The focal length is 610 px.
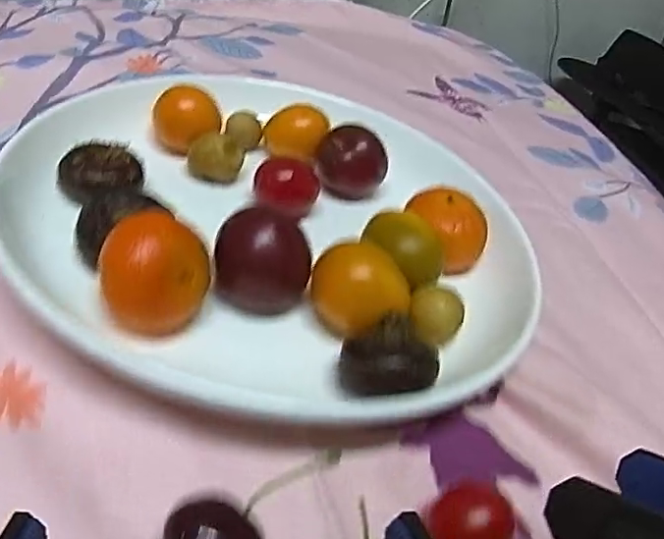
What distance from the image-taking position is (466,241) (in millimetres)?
292

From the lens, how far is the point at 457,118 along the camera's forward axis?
0.48 m

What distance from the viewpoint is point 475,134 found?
46.6 cm

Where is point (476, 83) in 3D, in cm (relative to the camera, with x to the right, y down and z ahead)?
(14.6, -18.4, 56.5)

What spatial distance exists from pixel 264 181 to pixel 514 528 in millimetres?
192

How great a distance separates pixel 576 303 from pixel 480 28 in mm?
983

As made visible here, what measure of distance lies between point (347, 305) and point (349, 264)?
0.02 metres

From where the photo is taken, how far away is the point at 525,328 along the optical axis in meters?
0.24

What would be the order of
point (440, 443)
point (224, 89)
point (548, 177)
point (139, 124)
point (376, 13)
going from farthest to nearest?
point (376, 13) → point (548, 177) → point (224, 89) → point (139, 124) → point (440, 443)

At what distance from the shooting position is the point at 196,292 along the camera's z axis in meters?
0.22

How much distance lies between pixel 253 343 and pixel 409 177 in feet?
0.55

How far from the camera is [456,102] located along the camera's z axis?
50.6 centimetres

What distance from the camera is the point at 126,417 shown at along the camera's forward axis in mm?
196

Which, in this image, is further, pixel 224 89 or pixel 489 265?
pixel 224 89

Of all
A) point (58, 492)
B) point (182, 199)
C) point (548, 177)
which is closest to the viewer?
point (58, 492)

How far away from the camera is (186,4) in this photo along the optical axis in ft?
1.82

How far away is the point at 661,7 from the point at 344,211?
4.346 feet

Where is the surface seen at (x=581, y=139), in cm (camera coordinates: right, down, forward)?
(22.9, -12.3, 51.0)

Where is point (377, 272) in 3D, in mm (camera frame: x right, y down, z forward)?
(18, 1, 233)

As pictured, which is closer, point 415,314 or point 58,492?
point 58,492

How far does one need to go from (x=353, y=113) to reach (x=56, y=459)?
0.903ft

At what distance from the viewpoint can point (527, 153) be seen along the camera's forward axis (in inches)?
18.29

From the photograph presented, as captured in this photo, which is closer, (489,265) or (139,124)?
(489,265)
